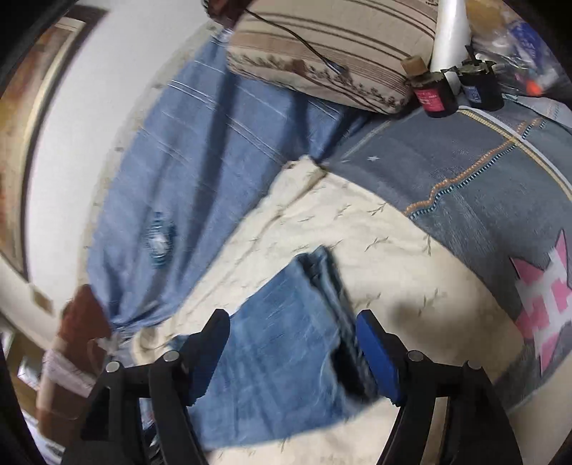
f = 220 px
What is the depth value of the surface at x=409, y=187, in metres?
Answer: 0.193 metres.
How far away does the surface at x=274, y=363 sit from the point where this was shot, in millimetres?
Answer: 192 millimetres.
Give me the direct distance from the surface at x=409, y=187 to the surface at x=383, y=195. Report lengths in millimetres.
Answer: 31 millimetres.
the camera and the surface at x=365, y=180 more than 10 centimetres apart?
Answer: Yes.
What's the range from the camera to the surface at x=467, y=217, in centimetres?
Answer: 13.0 centimetres.
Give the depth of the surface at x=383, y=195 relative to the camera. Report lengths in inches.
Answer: 8.4 inches.
